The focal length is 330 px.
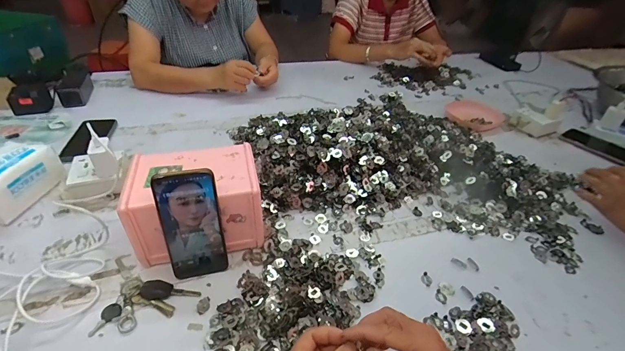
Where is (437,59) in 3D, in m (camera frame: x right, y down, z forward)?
(0.449, -0.417, 1.175)

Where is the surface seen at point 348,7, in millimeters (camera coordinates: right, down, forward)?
(139, -637, 1245)

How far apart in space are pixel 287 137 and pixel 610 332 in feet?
1.88

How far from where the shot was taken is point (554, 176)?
2.310ft

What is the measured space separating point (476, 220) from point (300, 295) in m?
0.36

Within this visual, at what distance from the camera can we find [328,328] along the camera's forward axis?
342mm

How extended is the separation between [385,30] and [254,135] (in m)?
0.91

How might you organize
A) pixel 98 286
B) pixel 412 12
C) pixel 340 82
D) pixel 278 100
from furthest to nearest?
1. pixel 412 12
2. pixel 340 82
3. pixel 278 100
4. pixel 98 286

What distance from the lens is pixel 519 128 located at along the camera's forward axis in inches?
36.81

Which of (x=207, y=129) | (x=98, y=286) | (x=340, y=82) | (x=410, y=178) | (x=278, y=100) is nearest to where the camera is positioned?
(x=98, y=286)

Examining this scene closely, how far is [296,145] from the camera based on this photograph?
633 millimetres

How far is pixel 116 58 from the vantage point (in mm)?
1179

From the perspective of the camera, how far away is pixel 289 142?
0.64 metres

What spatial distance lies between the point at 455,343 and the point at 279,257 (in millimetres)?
262

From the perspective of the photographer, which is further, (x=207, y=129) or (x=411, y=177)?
(x=207, y=129)

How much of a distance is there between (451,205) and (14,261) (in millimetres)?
735

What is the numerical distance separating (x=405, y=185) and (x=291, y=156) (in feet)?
0.76

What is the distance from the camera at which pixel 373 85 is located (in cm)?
106.2

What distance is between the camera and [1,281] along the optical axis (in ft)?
1.51

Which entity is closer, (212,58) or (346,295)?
(346,295)

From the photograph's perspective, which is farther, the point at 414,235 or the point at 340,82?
the point at 340,82

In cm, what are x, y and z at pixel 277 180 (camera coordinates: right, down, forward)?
(-6.4, 0.9, 59.8)

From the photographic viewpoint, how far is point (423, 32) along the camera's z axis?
4.779 ft
